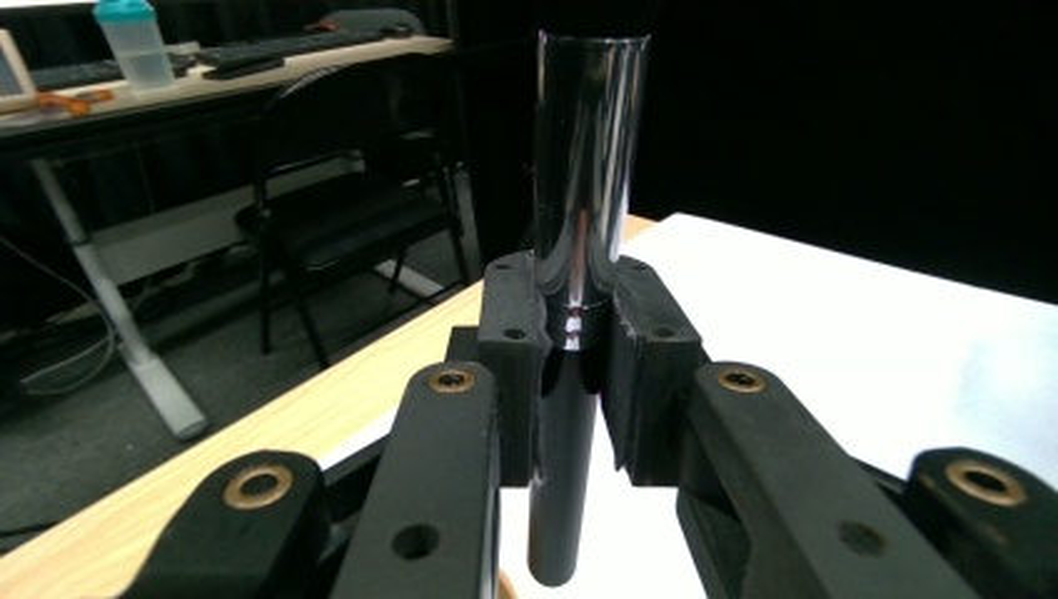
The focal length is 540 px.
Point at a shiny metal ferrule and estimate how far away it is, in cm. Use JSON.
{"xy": [590, 68], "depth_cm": 7.2}
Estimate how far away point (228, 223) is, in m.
1.52
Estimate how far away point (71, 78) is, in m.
1.02
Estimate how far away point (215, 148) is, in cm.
150.0
